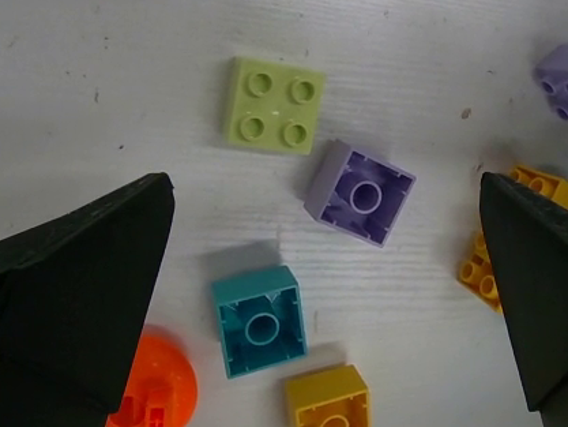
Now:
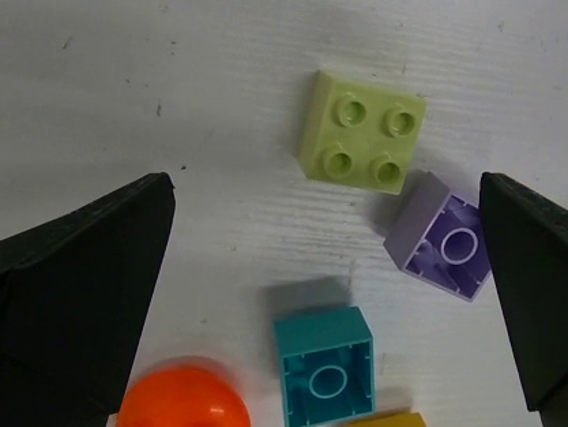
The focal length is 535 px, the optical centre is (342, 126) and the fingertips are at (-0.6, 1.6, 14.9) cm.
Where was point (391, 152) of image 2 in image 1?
[298, 116]
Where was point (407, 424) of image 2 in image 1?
[343, 376]
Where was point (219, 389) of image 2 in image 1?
[165, 347]
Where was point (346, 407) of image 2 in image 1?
[281, 352]
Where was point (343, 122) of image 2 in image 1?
[253, 92]
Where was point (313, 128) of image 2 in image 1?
[231, 102]
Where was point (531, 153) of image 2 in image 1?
[425, 121]
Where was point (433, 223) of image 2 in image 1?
[340, 177]
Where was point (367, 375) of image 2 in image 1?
[296, 320]
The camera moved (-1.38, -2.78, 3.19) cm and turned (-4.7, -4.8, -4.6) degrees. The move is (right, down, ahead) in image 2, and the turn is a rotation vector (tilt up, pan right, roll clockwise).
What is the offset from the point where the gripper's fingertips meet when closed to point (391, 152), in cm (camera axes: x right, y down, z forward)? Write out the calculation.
Same point in image 1: (298, 116)
Lens distortion: small
With the camera's turn undone = (298, 116) rotated by (4.7, 4.8, 4.6) degrees = (345, 70)
Parallax in y = 70 - 152 = -82 px
Pixels from centre = 70 - 126 = -56 px
Depth = (focal length * move down - pixels from centre * move ahead) / parallax = (535 * (-2.78) - (-56) * 3.19) / (-82) = (-1487.3 - (-178.64)) / (-82) = -1308.66 / (-82) = 16.0 cm
Right of the camera = (x - centre x) * depth / focal length = (391 - 342) * 16.0 / 535 = 1.5 cm
Down from the camera = (y - centre y) * depth / focal length = (152 - 126) * 16.0 / 535 = 0.8 cm
From the fingertips = (right, down, depth) - fingertips = (1.5, 0.8, 16.0) - (-0.6, 1.6, 14.9) = (2.1, -0.8, 1.1) cm
If I closed now, would that point be between the fingertips? maybe
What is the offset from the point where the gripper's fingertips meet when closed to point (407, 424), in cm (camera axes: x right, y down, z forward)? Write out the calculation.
Same point in image 1: (343, 376)
Lens distortion: small
With the camera's turn undone = (343, 376) rotated by (4.7, 4.8, 4.6) degrees = (369, 326)
Parallax in y = 326 - 424 = -98 px
Pixels from centre = 326 - 126 = 200 px
Depth = (focal length * move down - pixels from centre * move ahead) / parallax = (535 * (-2.78) - 200 * 3.19) / (-98) = (-1487.3 - 638) / (-98) = -2125.3 / (-98) = 21.7 cm
Right of the camera = (x - centre x) * depth / focal length = (407 - 342) * 21.7 / 535 = 2.6 cm
Down from the camera = (y - centre y) * depth / focal length = (424 - 126) * 21.7 / 535 = 12.1 cm
From the fingertips = (right, down, depth) - fingertips = (2.6, 12.1, 21.7) - (-0.6, 1.6, 14.9) = (3.2, 10.5, 6.8) cm
If I closed now, would that point be between the fingertips? no
